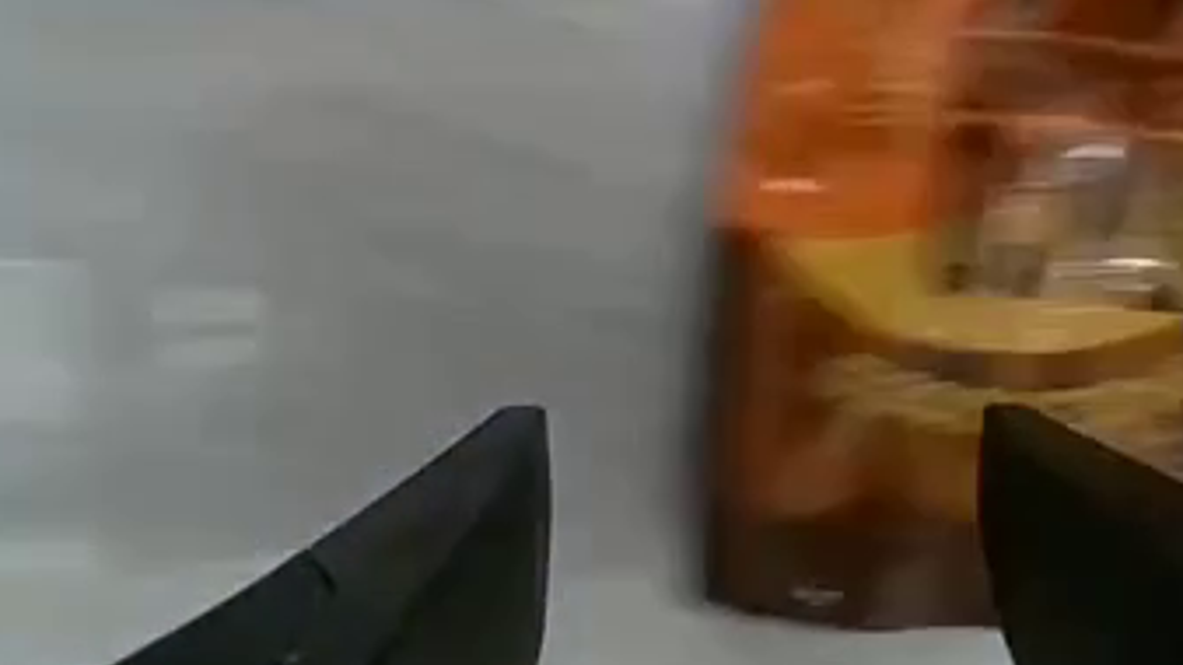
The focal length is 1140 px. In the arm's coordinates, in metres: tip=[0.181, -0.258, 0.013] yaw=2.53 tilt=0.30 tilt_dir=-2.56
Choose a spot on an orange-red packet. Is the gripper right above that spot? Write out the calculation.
Orange-red packet: at (1065, 183)
Spot straight below the gripper: (729, 403)
Offset right in the image ≈ 0.036 m
Offset up in the image ≈ 0.025 m
Image right, in the arm's axes = (cos(yaw), sin(yaw)) = (cos(2.53), sin(2.53)) = (-0.819, 0.574)
Image up, in the arm's axes = (-sin(yaw), cos(yaw)) = (-0.574, -0.819)
Move = offset right × image right + offset up × image up = 0.036 × (-0.819, 0.574) + 0.025 × (-0.574, -0.819) = (-0.044, 0.000) m
New position = tip + move = (0.181, -0.258) + (-0.044, 0.000) = (0.137, -0.258) m
Distance to move = √((-0.044)² + 0.000²) = 0.044 m
Lined up (within 0.02 m)? 0.044 ≥ 0.02, so no
